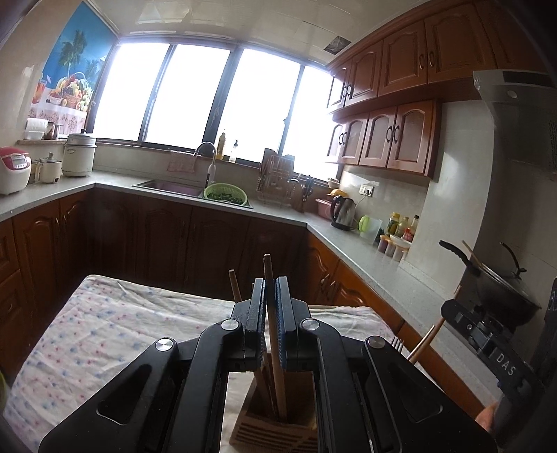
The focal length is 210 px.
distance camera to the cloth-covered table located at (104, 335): 0.26 m
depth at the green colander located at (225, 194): 1.52 m
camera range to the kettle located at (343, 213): 1.45 m
